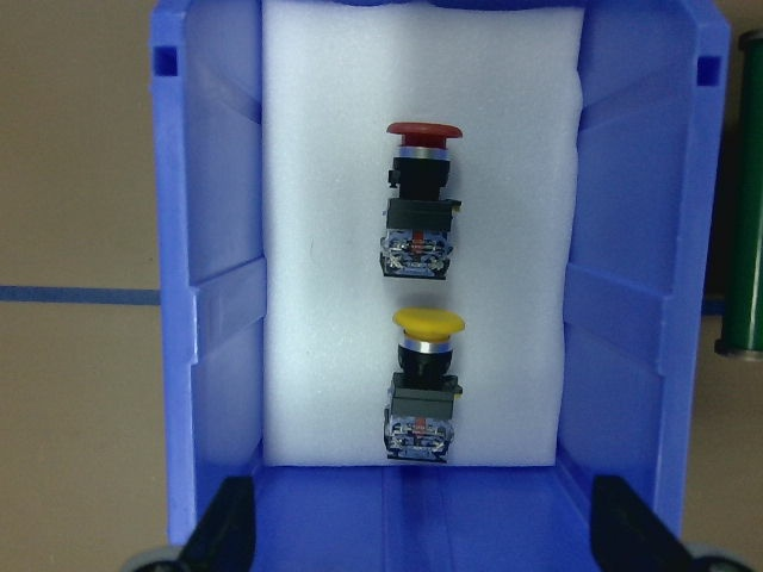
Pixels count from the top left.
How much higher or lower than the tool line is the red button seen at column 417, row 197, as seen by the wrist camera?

3.5 inches up

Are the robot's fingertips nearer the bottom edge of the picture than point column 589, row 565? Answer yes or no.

no

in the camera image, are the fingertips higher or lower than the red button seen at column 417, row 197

lower

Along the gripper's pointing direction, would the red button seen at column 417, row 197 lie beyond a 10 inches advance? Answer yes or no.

no

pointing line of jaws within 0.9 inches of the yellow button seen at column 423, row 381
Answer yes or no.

yes

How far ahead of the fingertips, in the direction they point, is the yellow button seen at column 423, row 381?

approx. 5.1 inches

